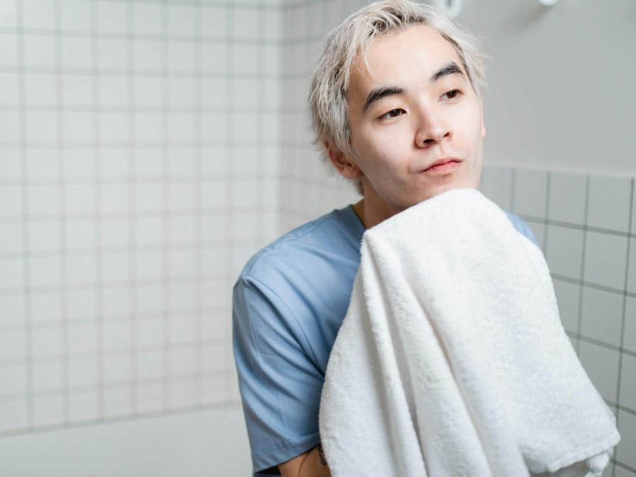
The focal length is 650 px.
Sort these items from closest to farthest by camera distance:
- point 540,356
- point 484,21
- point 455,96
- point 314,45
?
point 540,356
point 455,96
point 484,21
point 314,45

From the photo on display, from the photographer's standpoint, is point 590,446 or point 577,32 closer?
point 590,446

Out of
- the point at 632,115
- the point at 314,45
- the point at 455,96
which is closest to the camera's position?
the point at 455,96

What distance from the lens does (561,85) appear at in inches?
56.8

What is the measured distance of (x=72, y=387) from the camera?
2217 millimetres

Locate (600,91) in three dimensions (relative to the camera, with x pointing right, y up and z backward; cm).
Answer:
(56, 29, -136)

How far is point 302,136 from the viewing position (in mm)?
2372

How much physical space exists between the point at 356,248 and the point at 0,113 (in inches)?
60.5

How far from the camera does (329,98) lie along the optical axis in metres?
0.90

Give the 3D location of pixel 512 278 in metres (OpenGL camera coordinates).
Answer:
(0.20, -0.04, -0.70)

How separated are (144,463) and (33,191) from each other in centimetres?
98

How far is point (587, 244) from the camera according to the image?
1.41 m

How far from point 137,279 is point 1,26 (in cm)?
94

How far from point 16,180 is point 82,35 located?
1.72 feet

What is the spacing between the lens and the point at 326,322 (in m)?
0.89

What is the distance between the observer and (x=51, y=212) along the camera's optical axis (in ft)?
6.94

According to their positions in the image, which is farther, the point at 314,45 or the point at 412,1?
the point at 314,45

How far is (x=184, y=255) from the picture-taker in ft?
7.80

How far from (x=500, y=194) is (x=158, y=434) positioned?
1411 mm

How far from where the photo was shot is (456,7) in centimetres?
163

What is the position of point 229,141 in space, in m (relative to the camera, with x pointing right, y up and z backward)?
(-0.33, 0.36, -2.42)

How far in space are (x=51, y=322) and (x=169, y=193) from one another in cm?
61

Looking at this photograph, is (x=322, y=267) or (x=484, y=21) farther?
(x=484, y=21)
